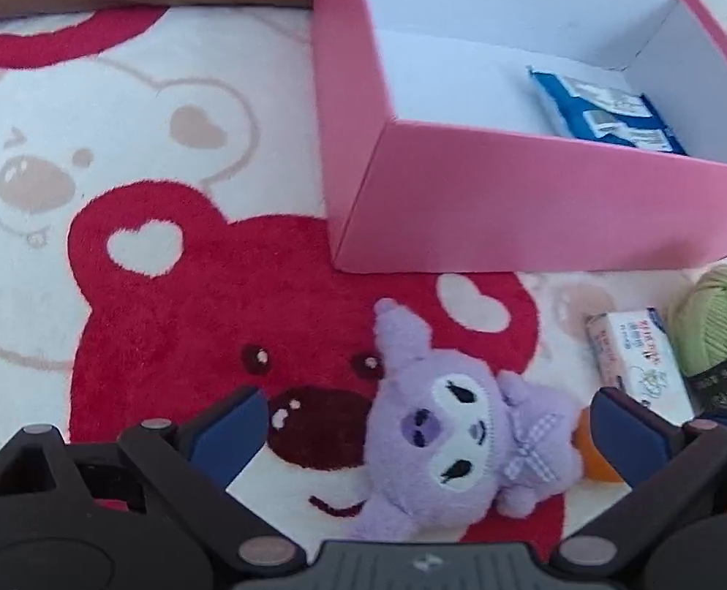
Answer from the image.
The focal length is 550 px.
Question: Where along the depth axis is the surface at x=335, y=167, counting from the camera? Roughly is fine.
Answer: 259 millimeters.

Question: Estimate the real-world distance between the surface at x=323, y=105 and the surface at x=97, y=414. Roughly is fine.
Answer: 199 millimeters.

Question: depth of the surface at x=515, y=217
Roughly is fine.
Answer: 241 millimeters.

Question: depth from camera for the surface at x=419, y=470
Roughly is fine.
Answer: 205 millimeters.

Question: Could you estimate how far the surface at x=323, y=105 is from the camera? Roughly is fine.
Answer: 293 millimeters.

